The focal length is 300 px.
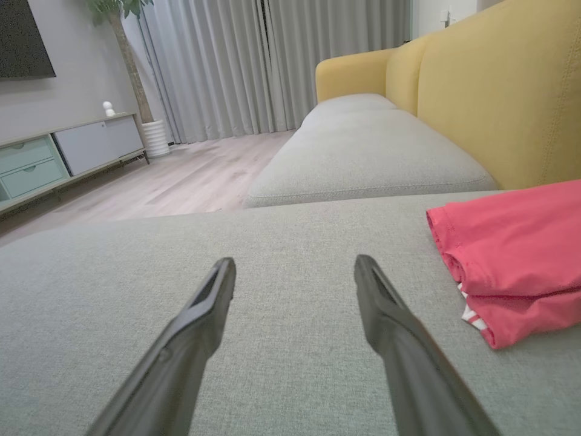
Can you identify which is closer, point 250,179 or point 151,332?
point 151,332

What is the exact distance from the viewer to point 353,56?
8.414 feet

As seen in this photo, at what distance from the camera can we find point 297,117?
3.636m

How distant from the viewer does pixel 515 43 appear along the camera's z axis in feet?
1.896

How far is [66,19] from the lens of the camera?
8.534 ft

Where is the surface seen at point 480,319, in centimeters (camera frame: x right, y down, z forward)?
(13.4, 7.2, 20.3)

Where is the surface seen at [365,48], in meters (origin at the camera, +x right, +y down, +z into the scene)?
(0.786, -1.763, 3.228)

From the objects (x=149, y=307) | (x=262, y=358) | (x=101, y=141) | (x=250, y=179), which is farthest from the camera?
(x=101, y=141)

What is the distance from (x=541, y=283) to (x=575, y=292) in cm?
1.9

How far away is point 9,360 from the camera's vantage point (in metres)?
0.241

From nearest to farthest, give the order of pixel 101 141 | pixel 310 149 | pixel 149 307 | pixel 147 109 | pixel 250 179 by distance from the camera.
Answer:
pixel 149 307, pixel 310 149, pixel 250 179, pixel 101 141, pixel 147 109

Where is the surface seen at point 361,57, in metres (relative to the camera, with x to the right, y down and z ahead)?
(0.578, -1.300, 2.514)

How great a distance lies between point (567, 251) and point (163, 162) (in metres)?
3.180

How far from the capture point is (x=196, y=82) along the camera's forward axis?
3.692 metres

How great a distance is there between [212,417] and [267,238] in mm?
209

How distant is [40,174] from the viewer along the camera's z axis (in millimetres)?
1949

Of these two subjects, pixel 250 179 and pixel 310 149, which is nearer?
pixel 310 149

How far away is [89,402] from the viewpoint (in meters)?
0.196

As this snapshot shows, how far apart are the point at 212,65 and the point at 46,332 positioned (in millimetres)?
3871

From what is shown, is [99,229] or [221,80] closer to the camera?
[99,229]

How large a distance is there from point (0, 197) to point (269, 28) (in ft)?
9.528

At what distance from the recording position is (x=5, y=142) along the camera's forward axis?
67.97 inches

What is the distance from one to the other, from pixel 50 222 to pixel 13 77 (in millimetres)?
1123
